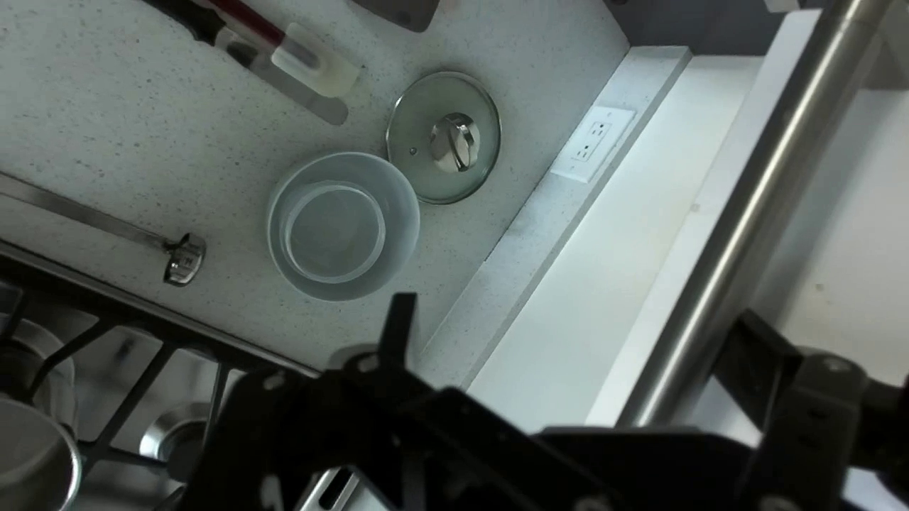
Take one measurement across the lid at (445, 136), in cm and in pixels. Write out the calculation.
True span ~ 16.8 cm
Opposite edges: (408, 88), (482, 182)
Span in the image = sqrt((482 - 408)**2 + (182 - 88)**2) = 120 px
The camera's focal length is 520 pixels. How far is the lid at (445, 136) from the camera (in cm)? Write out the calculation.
Distance = focal length * true span / span in the image = 520 * 16.8 / 120 = 72.8 cm
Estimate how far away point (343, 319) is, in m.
0.70
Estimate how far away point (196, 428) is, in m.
0.64
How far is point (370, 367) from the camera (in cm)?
11.3
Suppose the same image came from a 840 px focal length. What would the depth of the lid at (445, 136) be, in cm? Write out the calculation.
Distance = focal length * true span / span in the image = 840 * 16.8 / 120 = 117.6 cm
